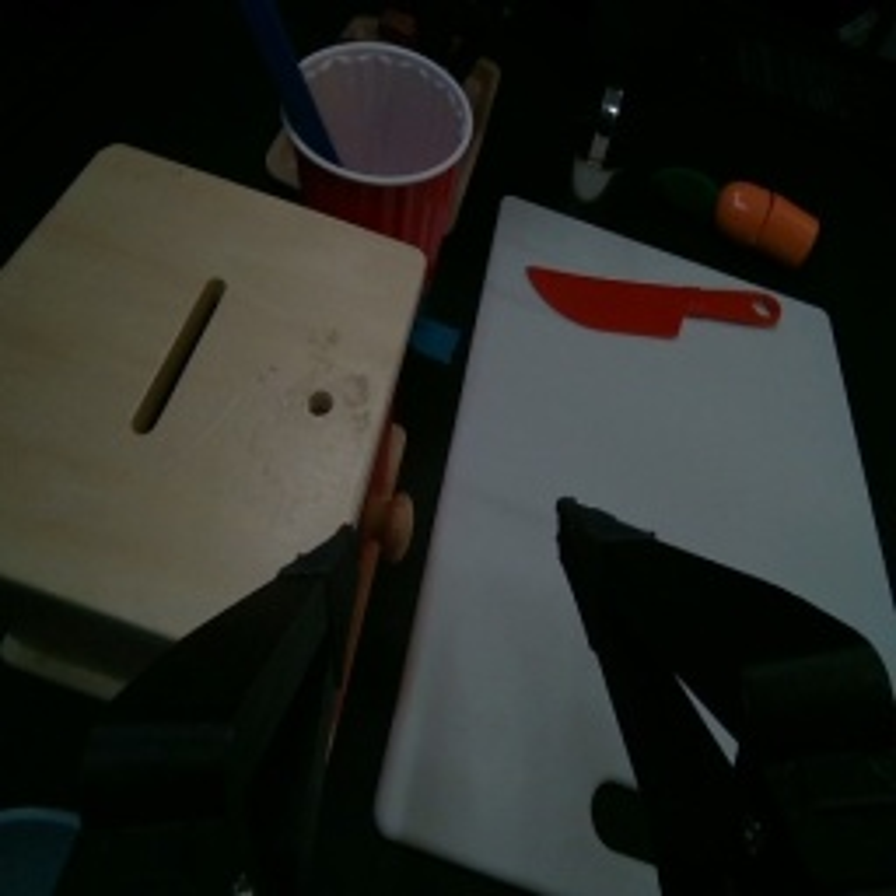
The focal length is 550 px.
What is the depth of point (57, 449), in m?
0.166
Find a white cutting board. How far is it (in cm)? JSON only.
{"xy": [736, 446], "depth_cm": 35.6}
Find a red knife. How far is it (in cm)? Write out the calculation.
Location: (600, 302)
Endpoints: (649, 332), (655, 284)
Apparent size = √((655 − 649)² + (332 − 284)²) = 48 px
Physical size ≈ 3.6 cm
Depth = focal length × physical size ÷ apparent size = 550 × 3.6 ÷ 48 = 41.2 cm
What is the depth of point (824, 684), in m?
0.072
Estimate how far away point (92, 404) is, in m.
0.175
